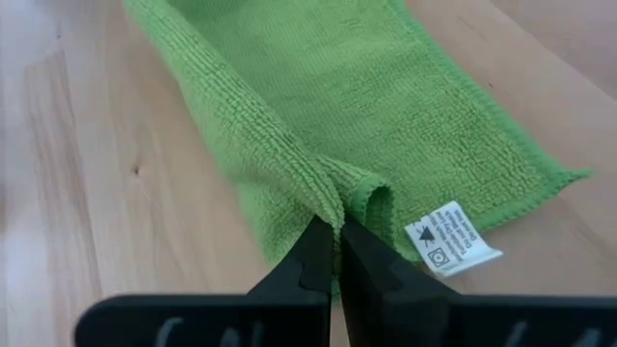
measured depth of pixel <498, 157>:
0.13 metres
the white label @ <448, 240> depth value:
0.11 metres
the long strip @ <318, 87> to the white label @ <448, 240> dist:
0.10 metres
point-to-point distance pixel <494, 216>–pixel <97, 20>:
0.29 metres
